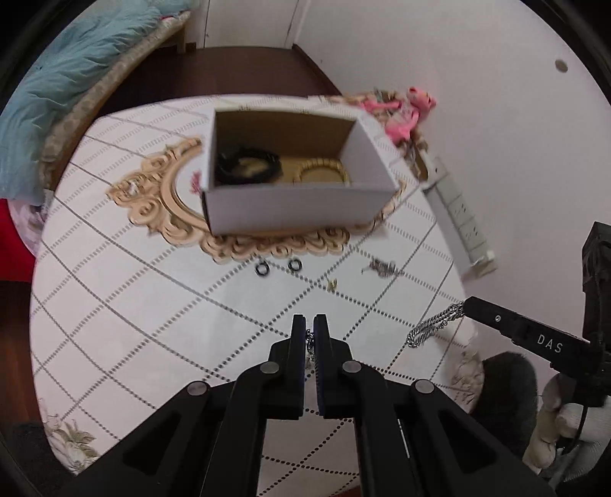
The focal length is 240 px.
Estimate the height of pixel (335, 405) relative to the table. 13.0 centimeters
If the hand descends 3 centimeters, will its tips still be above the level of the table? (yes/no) yes
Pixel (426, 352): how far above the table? 0.0 centimeters
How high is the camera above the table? 20.6 centimeters
